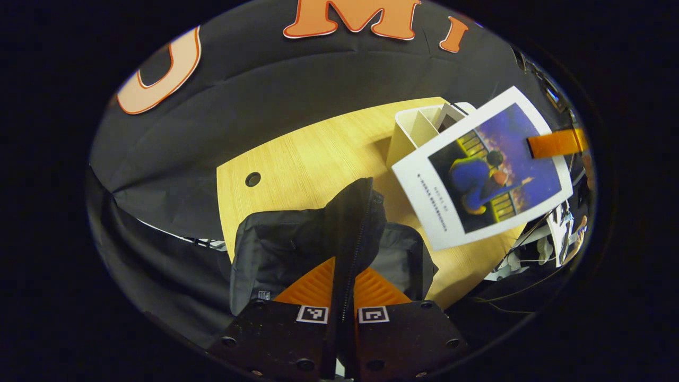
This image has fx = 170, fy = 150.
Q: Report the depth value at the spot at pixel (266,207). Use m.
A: It's about 0.442 metres away.
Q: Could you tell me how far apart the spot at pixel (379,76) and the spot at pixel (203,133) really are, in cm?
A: It comes to 58.4 centimetres.
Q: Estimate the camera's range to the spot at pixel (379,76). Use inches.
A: That's 16.4 inches.
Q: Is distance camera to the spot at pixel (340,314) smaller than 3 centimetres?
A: nope
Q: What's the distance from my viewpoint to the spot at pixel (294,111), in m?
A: Looks like 0.452 metres.
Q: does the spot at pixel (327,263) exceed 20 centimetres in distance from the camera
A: nope
